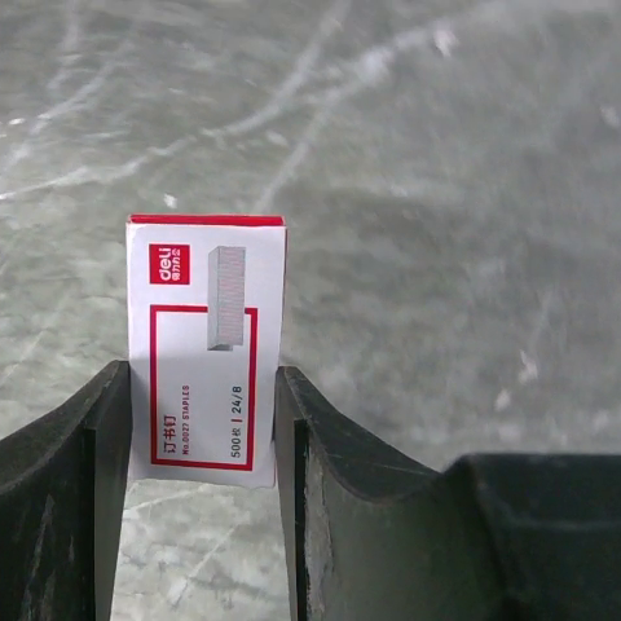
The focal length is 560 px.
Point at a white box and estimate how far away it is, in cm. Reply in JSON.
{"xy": [205, 259], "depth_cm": 13.7}
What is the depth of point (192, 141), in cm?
25.1
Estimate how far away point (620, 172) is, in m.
0.233
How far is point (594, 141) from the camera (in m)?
0.236
